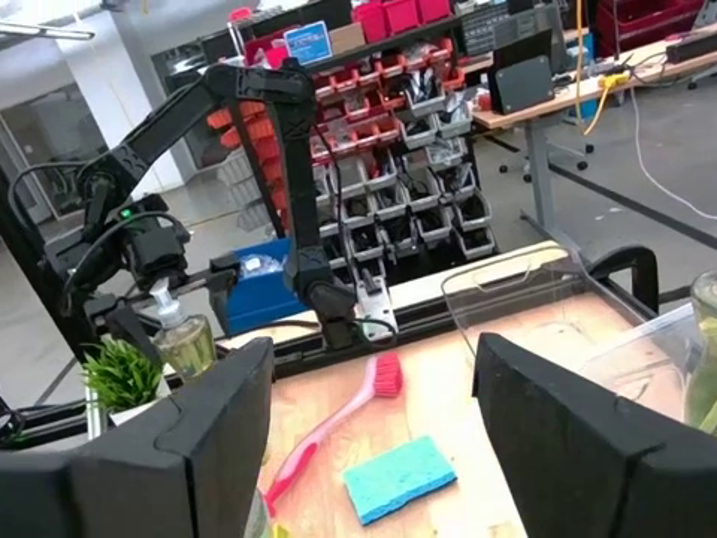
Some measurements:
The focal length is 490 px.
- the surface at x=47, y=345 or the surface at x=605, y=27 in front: the surface at x=47, y=345
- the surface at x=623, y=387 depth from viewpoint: 0.39 metres
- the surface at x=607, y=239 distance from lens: 2.56 metres
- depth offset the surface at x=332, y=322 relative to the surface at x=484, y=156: -3.69 metres
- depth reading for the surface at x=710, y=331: 0.35 metres
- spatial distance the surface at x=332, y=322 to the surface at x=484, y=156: 4.01 metres
